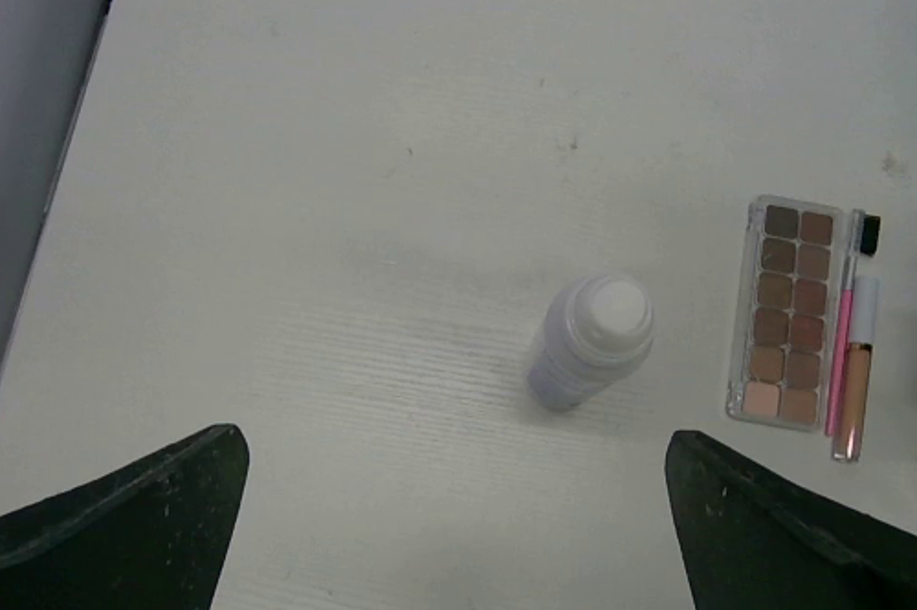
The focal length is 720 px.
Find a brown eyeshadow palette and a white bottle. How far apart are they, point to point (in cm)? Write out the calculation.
Brown eyeshadow palette: at (793, 255), depth ≈ 40.9 cm
White bottle: at (593, 339), depth ≈ 25.0 cm
Gap in the image plane ≈ 14.9 cm
Depth gap = 40.9 - 25.0 = 15.9 cm
Total distance = √(gap in the image plane² + depth gap²) = √(14.9² + 15.9²) = 21.8 cm
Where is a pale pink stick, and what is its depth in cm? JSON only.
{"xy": [846, 294], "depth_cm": 40.8}
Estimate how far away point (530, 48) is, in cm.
43.0
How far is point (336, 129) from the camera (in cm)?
41.7
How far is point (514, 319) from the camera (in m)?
0.401
